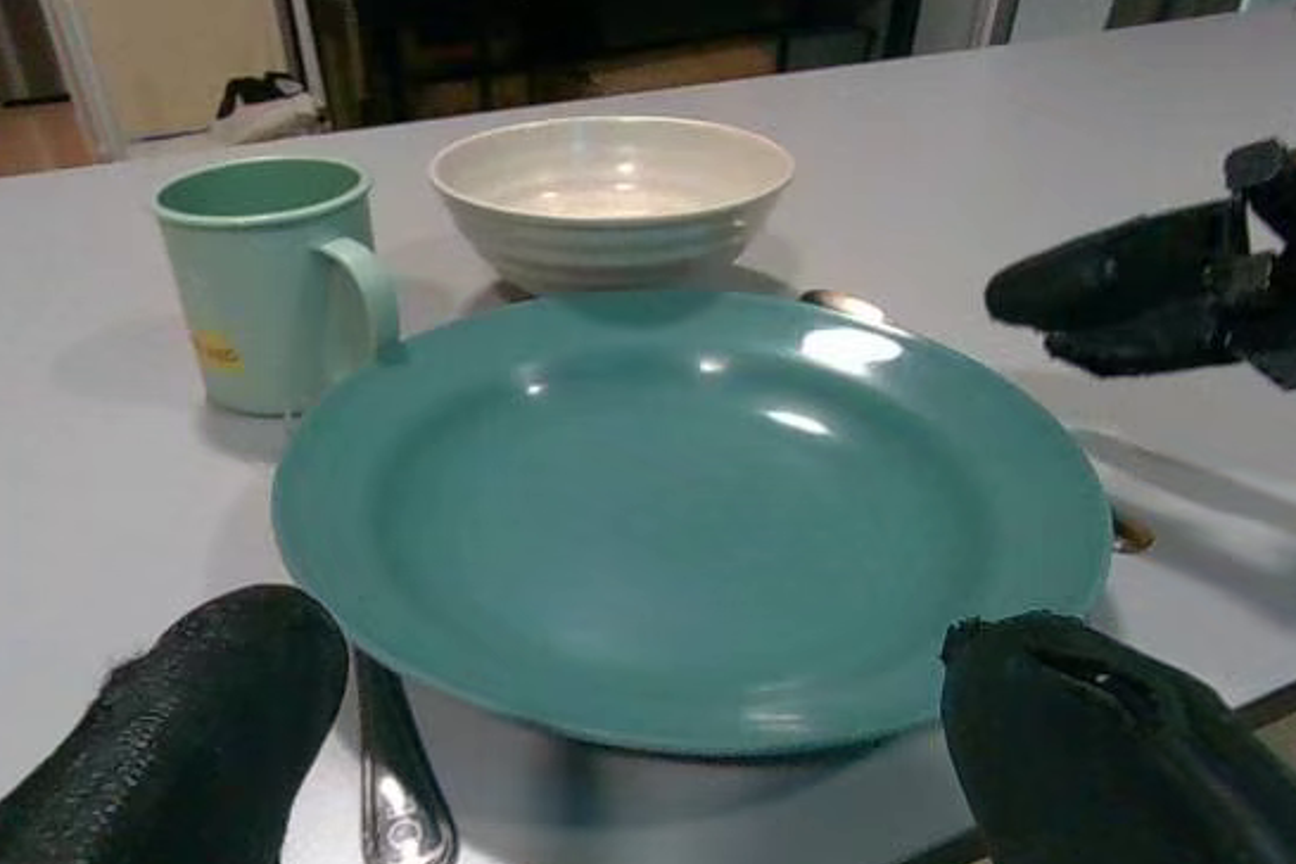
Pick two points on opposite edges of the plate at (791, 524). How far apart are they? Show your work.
Real size ≈ 22.1 cm
Opposite edges: (274, 524), (1112, 524)
Apparent size = 1112 − 274 = 838 px
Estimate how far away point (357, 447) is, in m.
0.30
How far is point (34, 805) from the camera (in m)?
0.07
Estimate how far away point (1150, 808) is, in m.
0.07
